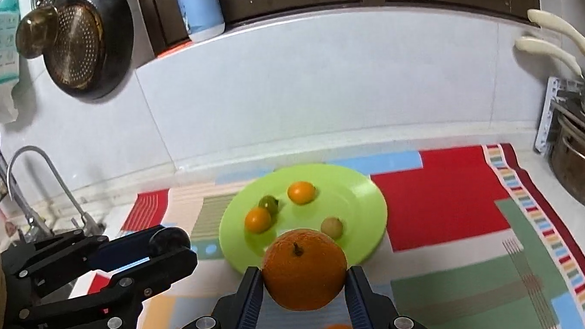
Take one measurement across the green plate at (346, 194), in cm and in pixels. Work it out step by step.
Actual size ≈ 21.8 cm
Edge pixels: (220, 222), (386, 211)
Size in the image = √((386 - 220)² + (222 - 211)²) = 166 px
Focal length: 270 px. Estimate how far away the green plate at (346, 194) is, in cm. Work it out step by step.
Distance from the camera = focal length · actual size / size in the image = 270 · 21.8 / 166 = 35.5 cm
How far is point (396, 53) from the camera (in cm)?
32.0
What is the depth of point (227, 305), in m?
0.086
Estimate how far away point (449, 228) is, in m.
0.298
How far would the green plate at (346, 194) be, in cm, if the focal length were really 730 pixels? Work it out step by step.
Distance from the camera = focal length · actual size / size in the image = 730 · 21.8 / 166 = 95.9 cm
